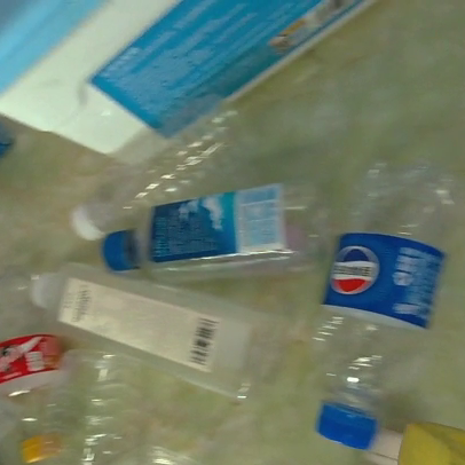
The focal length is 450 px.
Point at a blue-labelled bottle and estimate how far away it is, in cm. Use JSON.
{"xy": [388, 258], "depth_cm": 22.8}
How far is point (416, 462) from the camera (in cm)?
8.7
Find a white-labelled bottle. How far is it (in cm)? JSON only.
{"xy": [266, 229], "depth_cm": 26.4}
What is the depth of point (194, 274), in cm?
29.1
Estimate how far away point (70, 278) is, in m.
0.329
